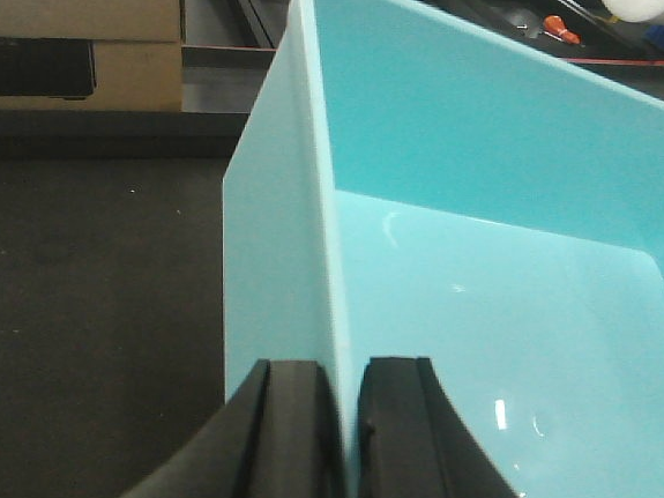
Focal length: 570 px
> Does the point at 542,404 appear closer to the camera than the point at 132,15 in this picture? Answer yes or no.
yes
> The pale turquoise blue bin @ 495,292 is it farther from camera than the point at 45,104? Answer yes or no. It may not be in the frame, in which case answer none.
no
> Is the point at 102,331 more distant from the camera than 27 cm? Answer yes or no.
yes
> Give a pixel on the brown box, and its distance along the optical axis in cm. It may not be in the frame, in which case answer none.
81,38, 67.3 cm
